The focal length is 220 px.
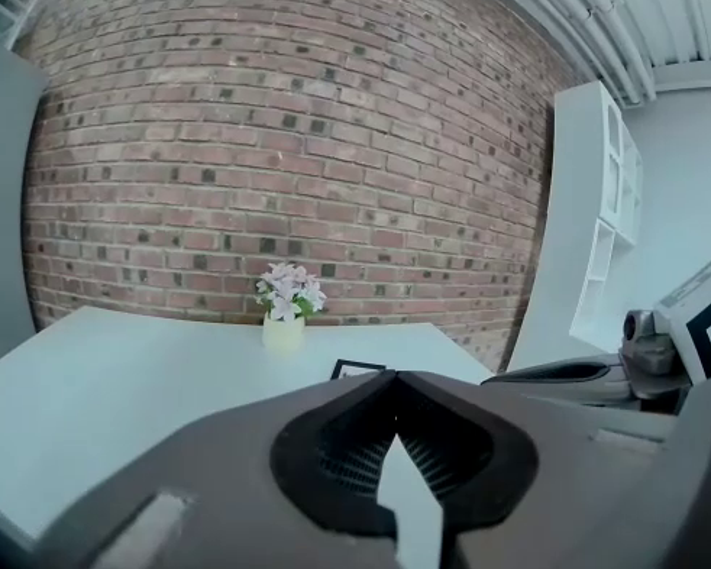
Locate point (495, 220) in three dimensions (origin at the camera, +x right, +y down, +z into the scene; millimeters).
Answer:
(563, -255, 743)

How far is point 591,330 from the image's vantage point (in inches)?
24.20

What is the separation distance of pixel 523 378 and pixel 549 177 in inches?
47.89

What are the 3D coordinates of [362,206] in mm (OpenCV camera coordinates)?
(18, -229, 615)

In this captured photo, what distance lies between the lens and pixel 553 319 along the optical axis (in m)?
0.713

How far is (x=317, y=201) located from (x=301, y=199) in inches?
1.74

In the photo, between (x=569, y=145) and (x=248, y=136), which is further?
(x=569, y=145)

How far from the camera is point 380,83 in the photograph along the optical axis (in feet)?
1.654

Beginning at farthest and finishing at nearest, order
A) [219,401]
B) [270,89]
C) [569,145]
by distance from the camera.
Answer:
[569,145] > [270,89] > [219,401]

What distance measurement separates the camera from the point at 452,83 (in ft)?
1.762

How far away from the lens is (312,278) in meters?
0.545

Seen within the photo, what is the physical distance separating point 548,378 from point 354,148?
0.655m

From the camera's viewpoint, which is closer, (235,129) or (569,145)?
(235,129)

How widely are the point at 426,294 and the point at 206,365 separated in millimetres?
676

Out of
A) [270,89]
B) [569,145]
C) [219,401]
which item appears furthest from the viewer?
[569,145]

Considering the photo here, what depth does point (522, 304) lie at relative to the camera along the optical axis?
3.053 feet

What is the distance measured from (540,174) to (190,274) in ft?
4.734

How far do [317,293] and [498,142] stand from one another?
2.888ft

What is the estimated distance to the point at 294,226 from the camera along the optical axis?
0.590m

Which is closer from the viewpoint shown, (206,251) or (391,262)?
(206,251)

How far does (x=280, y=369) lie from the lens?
0.450m

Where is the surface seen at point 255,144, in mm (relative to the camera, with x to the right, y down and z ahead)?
(-277, -363, 500)

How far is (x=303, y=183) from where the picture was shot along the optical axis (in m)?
0.560
